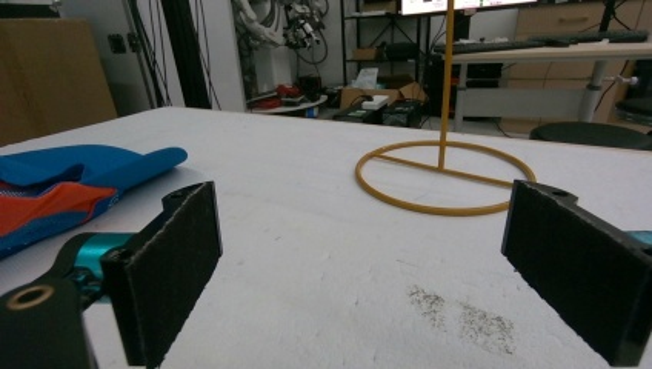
Is the camera closer to point (566, 17) than to point (291, 291)? Return a boolean.
false

What's the additional depth of point (363, 188) compared with point (500, 257)? Round it. Tell me briefly.
About 0.1 meters.

What's the distance between point (145, 99) and point (474, 51)? Round it. Answer in a sentence.
My estimate is 1.8 meters.

